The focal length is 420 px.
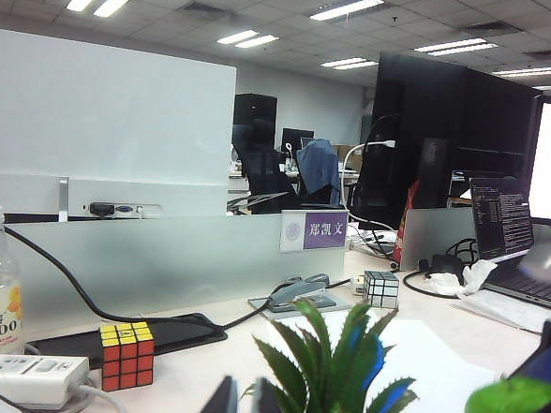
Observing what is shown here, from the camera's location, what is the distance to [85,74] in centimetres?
78.1

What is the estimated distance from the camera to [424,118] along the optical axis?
4.093 ft

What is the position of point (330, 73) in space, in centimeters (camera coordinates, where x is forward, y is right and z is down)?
(626.3, 80.5, -195.2)

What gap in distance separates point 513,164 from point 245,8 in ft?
14.237

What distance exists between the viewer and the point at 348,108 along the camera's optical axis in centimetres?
612.6

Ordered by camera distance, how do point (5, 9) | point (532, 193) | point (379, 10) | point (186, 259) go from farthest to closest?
point (5, 9) > point (379, 10) > point (532, 193) > point (186, 259)

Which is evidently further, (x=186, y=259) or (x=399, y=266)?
(x=399, y=266)

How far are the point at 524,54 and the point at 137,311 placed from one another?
6.683 meters

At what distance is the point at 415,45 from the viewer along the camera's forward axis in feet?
19.041

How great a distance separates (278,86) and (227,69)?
223.34 inches

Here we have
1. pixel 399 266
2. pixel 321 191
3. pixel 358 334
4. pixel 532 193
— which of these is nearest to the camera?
pixel 358 334

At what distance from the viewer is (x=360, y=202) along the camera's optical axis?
1267 millimetres

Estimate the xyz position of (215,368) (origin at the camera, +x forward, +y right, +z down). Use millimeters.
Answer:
(563, -79, 215)

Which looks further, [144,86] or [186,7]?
[186,7]

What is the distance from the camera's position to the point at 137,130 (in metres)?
0.833

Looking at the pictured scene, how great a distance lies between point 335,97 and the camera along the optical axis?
6.208 metres

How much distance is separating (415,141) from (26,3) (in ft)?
18.716

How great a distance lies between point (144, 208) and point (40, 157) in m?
0.199

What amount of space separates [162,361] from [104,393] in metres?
0.119

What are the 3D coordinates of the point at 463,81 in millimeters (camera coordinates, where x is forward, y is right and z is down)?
(1304, 577, -383)

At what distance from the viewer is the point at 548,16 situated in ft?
14.763

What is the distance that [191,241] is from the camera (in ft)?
2.515
